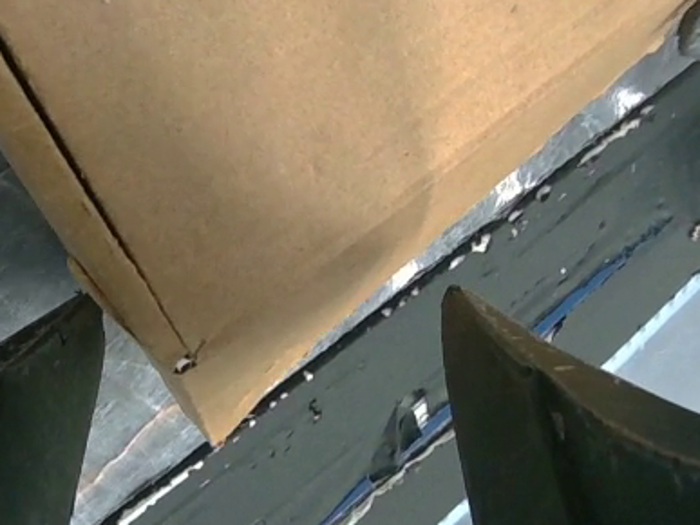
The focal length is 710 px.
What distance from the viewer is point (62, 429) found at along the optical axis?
4.59 inches

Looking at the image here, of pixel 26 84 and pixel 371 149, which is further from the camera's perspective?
pixel 371 149

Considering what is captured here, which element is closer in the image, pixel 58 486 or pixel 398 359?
pixel 58 486

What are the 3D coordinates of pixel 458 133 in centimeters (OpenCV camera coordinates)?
(2.0, -2.5, 13.5)

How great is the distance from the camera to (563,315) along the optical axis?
29.3 centimetres

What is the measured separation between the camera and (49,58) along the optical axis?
0.080 metres

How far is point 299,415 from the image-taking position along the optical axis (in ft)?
0.718

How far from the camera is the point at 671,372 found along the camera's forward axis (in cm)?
39.3

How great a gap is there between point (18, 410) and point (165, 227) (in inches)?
1.30

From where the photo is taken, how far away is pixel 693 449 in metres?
0.074

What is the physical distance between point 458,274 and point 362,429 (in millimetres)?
61

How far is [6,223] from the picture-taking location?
0.137 m

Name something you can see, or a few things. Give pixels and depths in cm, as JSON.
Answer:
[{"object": "paper box", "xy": [306, 55], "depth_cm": 10.3}]

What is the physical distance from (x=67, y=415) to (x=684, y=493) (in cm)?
9.5

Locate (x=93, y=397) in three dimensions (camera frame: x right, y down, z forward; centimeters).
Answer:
(-5.1, 2.7, 13.7)

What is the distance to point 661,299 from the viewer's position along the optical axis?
344 millimetres

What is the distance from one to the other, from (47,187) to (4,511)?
44 millimetres

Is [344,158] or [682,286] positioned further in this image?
[682,286]
